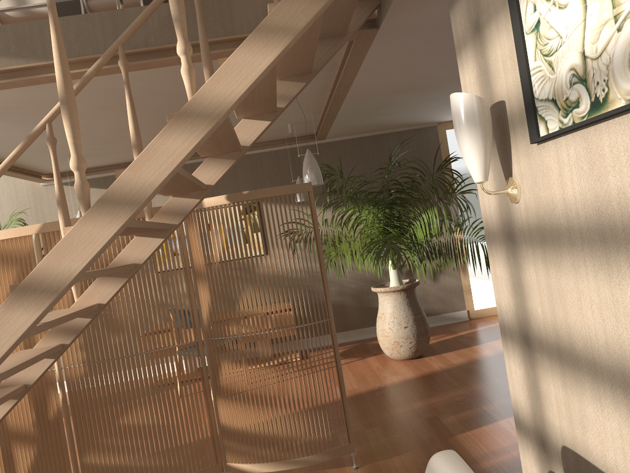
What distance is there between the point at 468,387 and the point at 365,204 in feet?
6.09

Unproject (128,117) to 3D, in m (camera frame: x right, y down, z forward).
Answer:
(-0.95, -0.61, 2.79)

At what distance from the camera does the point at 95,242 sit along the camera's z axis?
6.09ft

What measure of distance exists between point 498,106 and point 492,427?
2.37m

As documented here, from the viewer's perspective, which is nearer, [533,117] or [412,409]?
[533,117]

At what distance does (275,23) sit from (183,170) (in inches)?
25.8

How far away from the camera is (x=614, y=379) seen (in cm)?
129

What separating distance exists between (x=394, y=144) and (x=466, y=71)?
4701mm

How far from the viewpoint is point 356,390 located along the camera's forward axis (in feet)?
14.9

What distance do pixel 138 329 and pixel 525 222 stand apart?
7.08ft

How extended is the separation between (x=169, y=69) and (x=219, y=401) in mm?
1995

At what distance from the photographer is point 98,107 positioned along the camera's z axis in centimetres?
387

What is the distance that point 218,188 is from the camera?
6.39m

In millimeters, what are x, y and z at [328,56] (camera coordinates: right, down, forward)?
(69, -933, 2840)

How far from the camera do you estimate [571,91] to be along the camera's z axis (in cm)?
124

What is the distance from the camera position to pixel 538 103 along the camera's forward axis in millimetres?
1403

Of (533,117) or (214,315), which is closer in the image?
(533,117)

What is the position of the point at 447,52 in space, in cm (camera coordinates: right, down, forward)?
(88, -123, 364)

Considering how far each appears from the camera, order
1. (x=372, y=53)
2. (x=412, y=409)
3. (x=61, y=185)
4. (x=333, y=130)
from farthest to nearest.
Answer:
1. (x=333, y=130)
2. (x=412, y=409)
3. (x=372, y=53)
4. (x=61, y=185)

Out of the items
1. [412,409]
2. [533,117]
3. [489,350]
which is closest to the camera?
[533,117]

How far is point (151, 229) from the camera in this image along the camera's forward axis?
8.05 feet

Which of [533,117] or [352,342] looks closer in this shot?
[533,117]

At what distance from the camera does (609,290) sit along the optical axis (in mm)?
1249
